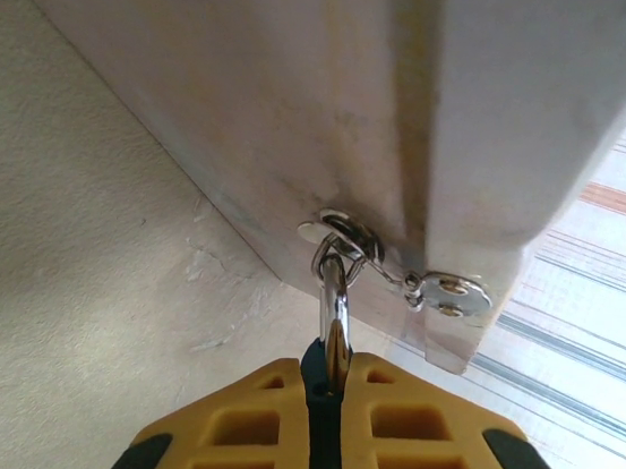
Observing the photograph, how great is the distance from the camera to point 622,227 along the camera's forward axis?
62.5 cm

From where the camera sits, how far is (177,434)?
0.214 feet

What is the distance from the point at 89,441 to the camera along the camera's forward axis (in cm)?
12.9

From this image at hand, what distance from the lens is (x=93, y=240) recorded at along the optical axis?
10.2 cm

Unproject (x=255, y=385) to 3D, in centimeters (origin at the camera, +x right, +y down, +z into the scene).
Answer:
(-1.0, 2.7, 8.1)

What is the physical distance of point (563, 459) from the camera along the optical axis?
0.618m

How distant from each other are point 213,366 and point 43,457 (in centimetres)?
6.9

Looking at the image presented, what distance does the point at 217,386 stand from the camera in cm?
18.9

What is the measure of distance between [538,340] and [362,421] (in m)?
0.674

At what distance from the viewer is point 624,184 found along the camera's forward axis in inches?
24.80

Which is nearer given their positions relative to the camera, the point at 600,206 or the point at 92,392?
the point at 92,392

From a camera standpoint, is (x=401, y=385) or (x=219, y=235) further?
(x=219, y=235)

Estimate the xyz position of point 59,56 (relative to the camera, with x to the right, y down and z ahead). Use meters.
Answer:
(-0.046, -0.032, 0.078)

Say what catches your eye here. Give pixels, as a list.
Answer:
- padlock [333,318]
- hasp [346,233]

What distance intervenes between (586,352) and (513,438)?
2.235 ft

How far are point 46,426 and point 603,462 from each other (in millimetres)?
723

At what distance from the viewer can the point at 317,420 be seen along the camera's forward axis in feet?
0.235

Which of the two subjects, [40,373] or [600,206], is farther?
[600,206]
